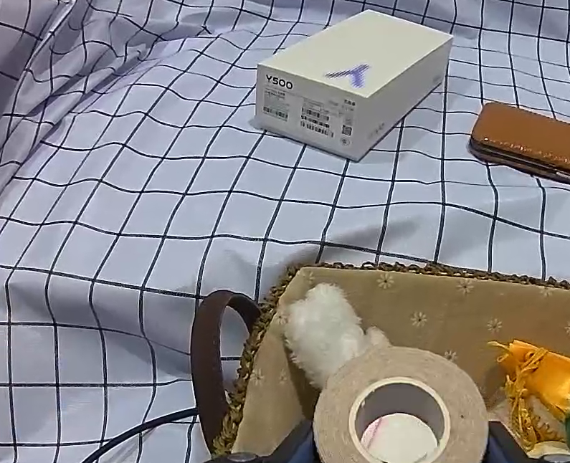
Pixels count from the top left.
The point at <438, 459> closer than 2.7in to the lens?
No.

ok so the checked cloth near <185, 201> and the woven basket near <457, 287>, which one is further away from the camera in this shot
The checked cloth.

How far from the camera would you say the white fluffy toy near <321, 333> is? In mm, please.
269mm.

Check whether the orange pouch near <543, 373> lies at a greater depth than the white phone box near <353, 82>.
No.

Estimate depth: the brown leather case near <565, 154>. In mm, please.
366mm.

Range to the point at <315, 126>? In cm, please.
39.2cm.

